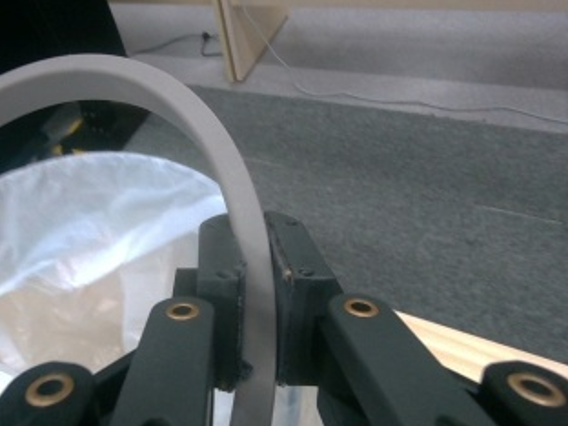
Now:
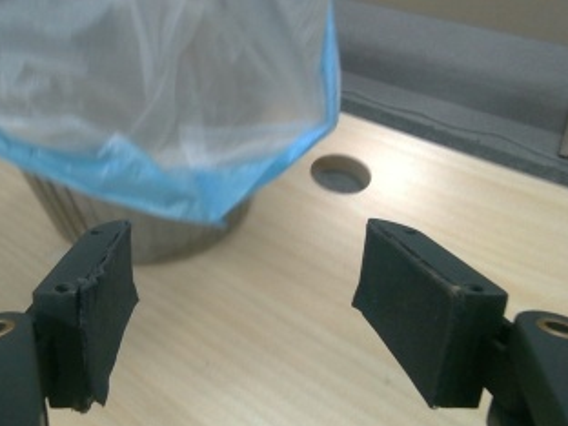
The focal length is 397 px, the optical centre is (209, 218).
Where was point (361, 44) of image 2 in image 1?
[339, 33]
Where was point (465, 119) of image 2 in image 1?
[464, 97]
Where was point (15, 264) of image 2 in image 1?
out of view
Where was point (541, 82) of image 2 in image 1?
[538, 31]
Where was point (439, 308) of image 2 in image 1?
on the gripper
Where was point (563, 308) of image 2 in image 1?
out of view
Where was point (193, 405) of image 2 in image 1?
out of view
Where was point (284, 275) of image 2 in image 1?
out of view
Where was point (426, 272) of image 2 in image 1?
on the gripper
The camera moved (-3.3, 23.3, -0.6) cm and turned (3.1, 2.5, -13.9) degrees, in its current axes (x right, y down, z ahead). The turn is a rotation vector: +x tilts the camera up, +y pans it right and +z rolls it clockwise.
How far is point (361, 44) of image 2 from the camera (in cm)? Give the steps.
Same point in image 1: (339, 33)
Lens distortion: small
Without the rotation = (339, 33) rotated by (-3.1, -2.5, 13.9) degrees = (354, 94)
Parallax in y = 94 - 44 = 50 px
Pixels from centre = 94 - 218 = -124 px
Depth = (focal length * move down - pixels from centre * move ahead) / parallax = (397 * 23.3 - (-124) * (-0.6)) / 50 = (9250.1 - 74.4) / 50 = 9175.7 / 50 = 183.5 cm
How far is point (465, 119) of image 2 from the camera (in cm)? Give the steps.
Same point in image 1: (464, 97)
Lens distortion: small
Without the rotation = (464, 97) rotated by (-3.1, -2.5, 13.9) degrees = (456, 183)
Parallax in y = 183 - 119 = 64 px
Pixels from centre = 183 - 218 = -35 px
Depth = (focal length * move down - pixels from centre * move ahead) / parallax = (397 * 23.3 - (-35) * (-0.6)) / 64 = (9250.1 - 21) / 64 = 9229.1 / 64 = 144.2 cm
